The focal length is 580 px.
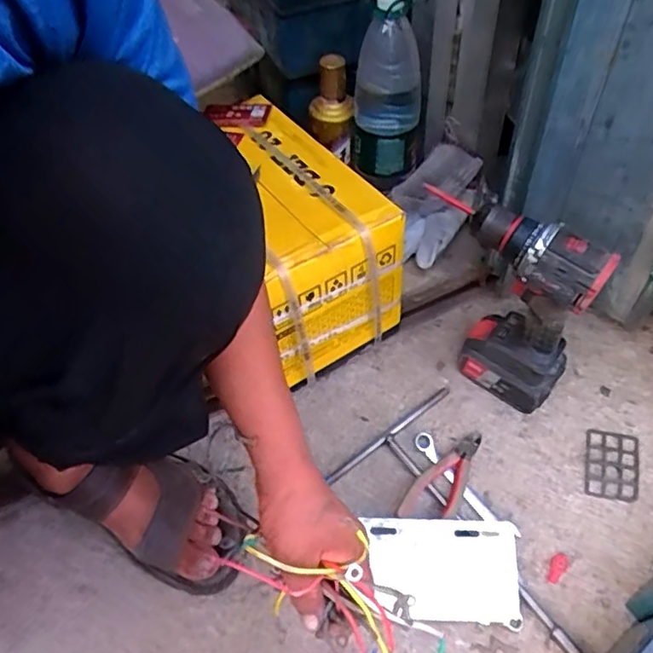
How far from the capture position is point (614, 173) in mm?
650

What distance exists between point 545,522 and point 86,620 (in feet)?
1.633

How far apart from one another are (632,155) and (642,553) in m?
0.433

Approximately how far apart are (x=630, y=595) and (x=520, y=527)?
125mm

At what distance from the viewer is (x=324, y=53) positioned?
79.2cm

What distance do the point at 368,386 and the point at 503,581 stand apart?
0.857 feet

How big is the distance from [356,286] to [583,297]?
0.747 feet

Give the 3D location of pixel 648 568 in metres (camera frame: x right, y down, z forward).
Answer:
(0.347, 0.261, 0.624)

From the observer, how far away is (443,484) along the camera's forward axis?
2.152 ft

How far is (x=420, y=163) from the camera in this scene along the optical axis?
0.849m

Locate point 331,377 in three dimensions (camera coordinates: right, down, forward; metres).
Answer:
(0.006, 0.064, 0.726)

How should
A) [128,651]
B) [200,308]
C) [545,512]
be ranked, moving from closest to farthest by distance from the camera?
[200,308], [128,651], [545,512]

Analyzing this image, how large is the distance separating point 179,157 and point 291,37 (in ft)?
2.109

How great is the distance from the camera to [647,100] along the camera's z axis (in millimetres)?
562

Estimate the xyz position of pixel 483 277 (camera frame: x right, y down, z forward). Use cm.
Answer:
(21.8, -6.8, 80.0)

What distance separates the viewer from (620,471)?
676 millimetres

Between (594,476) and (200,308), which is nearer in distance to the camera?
(200,308)

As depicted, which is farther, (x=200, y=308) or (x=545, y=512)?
(x=545, y=512)

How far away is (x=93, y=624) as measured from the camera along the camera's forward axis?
1.915 ft

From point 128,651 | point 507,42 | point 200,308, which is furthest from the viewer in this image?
point 507,42

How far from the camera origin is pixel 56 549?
2.050 ft

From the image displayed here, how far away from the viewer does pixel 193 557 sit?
57.9 cm
